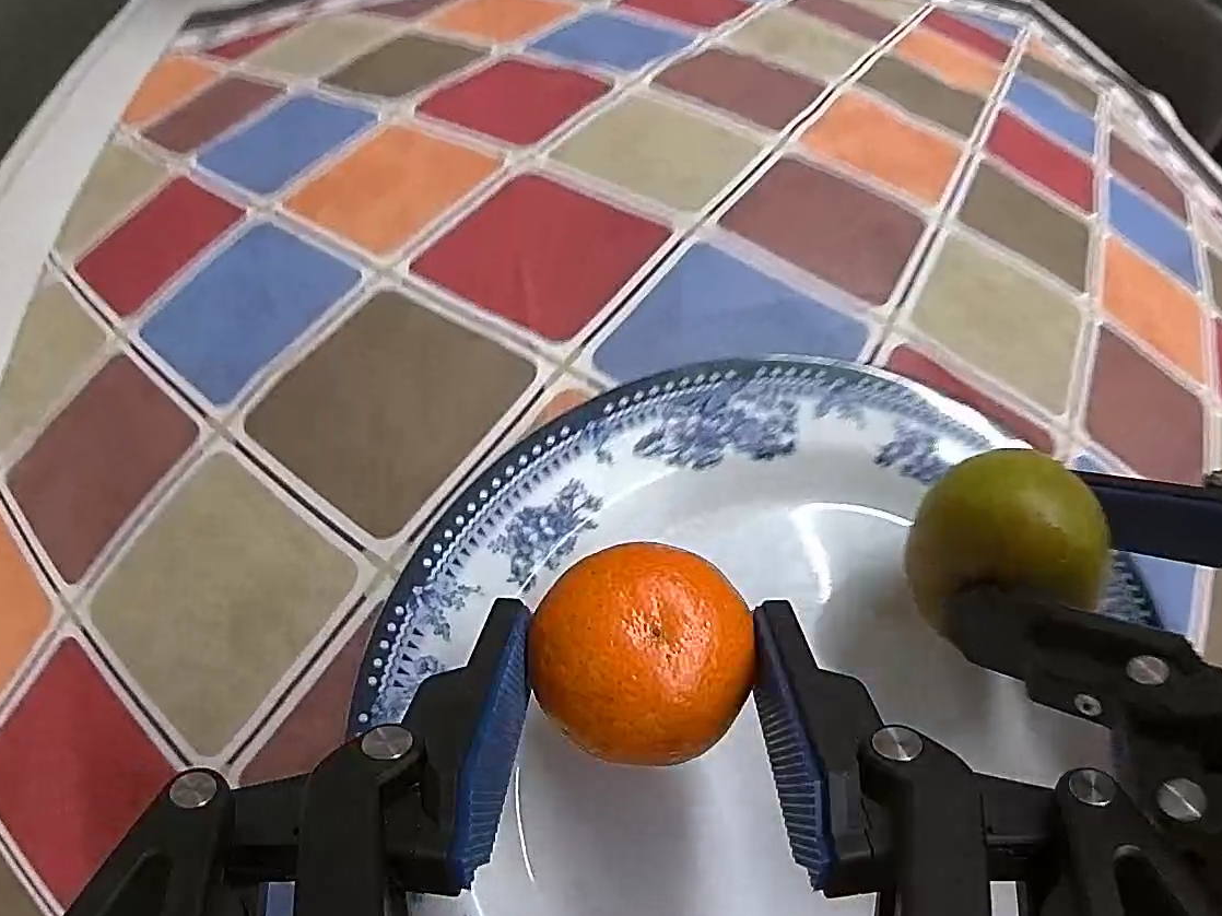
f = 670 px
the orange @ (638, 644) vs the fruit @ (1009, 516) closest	The orange
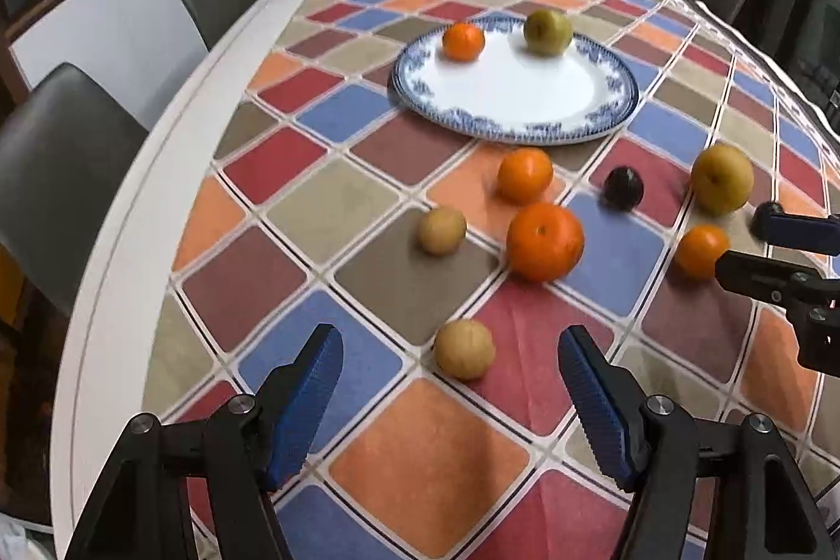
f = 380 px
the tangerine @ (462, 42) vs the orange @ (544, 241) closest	The orange
